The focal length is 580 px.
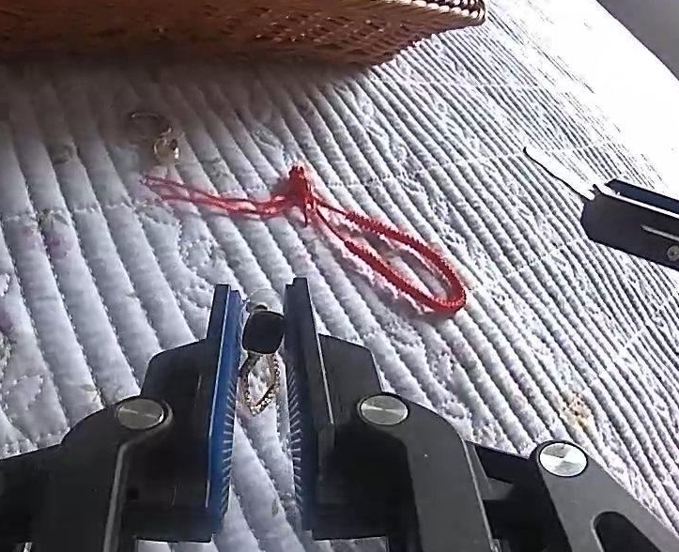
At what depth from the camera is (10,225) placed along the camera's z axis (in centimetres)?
14.9

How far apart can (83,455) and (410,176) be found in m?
0.22

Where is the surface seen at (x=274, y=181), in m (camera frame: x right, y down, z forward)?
(-0.025, -0.036, 0.219)

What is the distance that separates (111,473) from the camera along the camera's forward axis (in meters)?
0.07

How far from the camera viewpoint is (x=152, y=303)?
162 millimetres

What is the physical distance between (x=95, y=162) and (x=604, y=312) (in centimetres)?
25.9

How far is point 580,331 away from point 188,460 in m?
0.23

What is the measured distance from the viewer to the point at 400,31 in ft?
0.90

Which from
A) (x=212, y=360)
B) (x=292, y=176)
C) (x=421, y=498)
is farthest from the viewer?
(x=292, y=176)

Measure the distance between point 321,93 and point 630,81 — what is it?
2.069 feet

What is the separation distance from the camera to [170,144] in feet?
0.66

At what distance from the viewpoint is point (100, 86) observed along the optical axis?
200 millimetres

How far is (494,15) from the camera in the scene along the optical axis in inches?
21.16

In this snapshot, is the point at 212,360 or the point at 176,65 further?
the point at 176,65

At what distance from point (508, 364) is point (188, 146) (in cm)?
15.1

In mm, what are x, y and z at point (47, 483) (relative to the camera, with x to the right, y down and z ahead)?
(-36, 29, 65)

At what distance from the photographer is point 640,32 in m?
1.59

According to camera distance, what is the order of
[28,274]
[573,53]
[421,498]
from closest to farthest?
[421,498] → [28,274] → [573,53]

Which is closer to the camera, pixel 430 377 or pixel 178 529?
pixel 178 529

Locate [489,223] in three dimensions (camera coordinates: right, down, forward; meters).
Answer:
(0.075, -0.024, 0.281)

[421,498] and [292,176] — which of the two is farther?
[292,176]

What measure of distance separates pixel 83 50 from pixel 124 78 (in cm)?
2.1

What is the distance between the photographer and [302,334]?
10.5 cm
